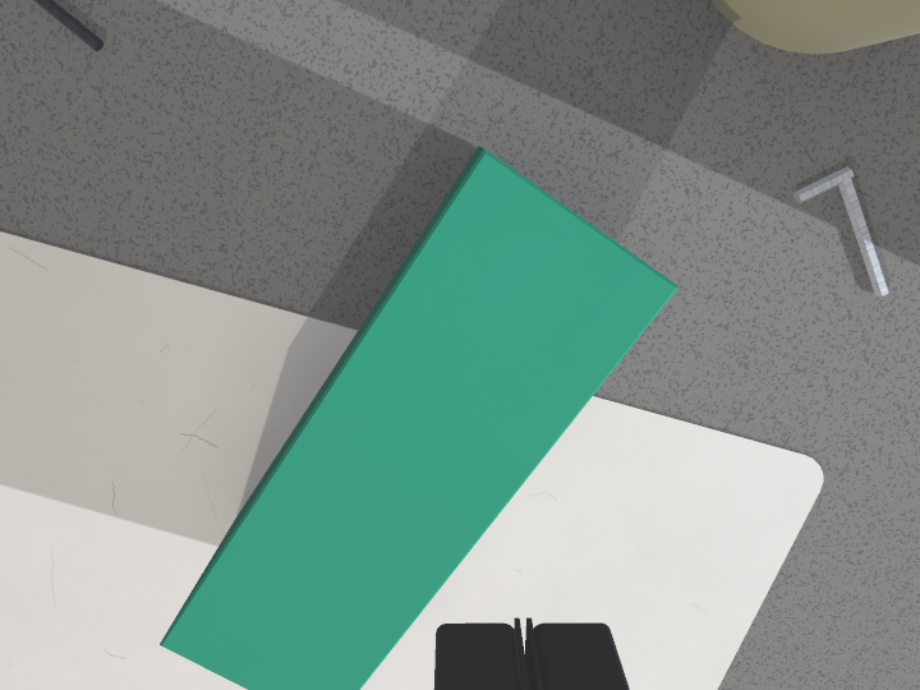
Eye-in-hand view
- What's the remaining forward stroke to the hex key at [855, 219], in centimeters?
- around 13.3 centimeters
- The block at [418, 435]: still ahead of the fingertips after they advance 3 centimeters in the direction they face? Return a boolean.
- true
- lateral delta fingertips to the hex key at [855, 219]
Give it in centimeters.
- right: 11.9 centimeters
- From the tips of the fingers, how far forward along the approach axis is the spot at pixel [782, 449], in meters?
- around 0.135 meters
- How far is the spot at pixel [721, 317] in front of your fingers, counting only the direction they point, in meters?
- around 0.137 meters
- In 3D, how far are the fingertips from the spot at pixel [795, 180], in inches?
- around 7.1 inches
